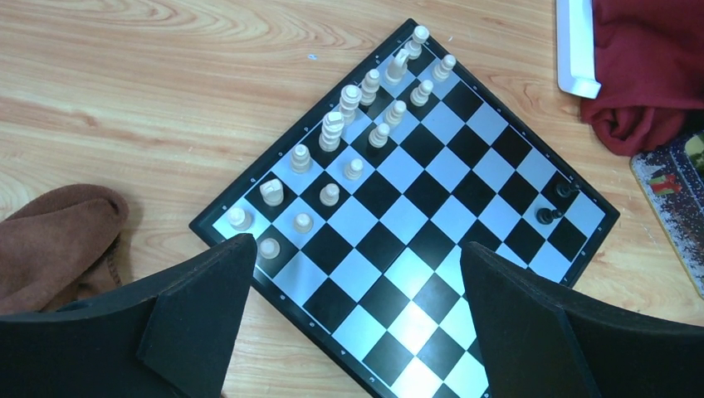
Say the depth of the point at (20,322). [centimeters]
Approximately 4.9cm.
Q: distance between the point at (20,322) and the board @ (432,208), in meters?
The distance is about 0.289m.
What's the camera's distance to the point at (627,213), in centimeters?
It's roughly 36.7cm from the lens.
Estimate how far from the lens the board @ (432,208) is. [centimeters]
Approximately 31.5cm.
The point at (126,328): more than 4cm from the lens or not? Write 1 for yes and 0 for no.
1
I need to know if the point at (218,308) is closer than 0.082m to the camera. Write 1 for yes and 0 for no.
0
